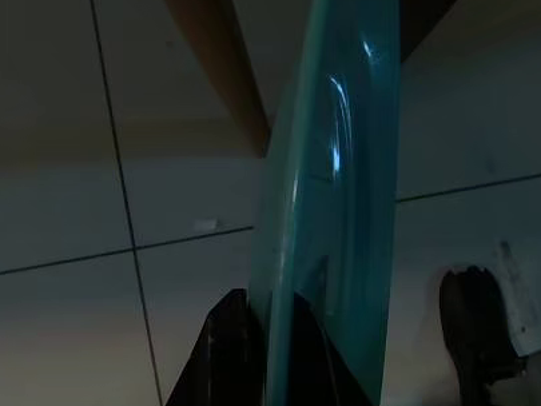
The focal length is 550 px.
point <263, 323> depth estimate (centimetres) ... 8
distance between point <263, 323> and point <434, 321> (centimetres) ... 61
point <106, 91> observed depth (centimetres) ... 65
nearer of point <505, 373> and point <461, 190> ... point <505, 373>
